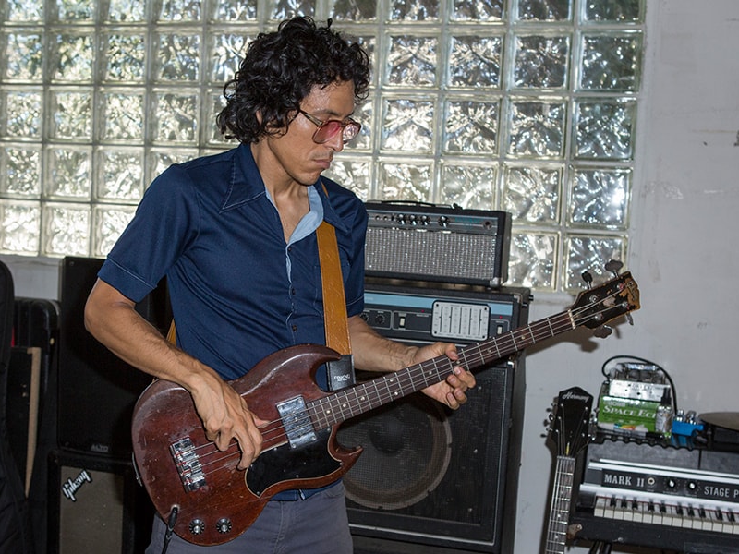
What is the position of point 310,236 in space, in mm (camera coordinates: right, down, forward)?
(-113, -78, 1707)

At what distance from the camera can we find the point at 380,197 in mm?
3114

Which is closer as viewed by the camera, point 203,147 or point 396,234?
point 396,234

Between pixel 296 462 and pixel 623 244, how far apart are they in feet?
5.46

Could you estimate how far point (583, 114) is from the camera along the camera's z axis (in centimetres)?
293

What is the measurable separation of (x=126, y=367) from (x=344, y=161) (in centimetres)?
106

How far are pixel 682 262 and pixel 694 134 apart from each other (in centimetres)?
41

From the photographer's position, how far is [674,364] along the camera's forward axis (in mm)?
2859

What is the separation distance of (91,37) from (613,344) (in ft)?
7.18

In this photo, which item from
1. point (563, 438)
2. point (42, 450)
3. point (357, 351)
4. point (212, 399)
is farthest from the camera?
point (42, 450)

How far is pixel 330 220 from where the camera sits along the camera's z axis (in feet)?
5.74

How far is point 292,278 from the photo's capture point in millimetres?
1646

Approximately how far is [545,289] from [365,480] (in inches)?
36.7

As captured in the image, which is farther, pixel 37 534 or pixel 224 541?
pixel 37 534

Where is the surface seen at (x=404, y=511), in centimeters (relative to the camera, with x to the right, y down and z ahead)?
(10, 66, 249)

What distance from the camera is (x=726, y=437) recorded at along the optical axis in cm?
242

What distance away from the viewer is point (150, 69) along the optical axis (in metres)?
3.25

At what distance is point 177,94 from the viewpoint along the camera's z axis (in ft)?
10.6

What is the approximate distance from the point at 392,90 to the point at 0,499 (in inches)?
72.6

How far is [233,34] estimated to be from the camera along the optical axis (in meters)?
3.19

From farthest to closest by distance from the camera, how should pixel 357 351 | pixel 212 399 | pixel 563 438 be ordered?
pixel 563 438
pixel 357 351
pixel 212 399

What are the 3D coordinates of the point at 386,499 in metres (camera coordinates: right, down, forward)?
(0.05, 0.63, 2.50)

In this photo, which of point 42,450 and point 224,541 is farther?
point 42,450
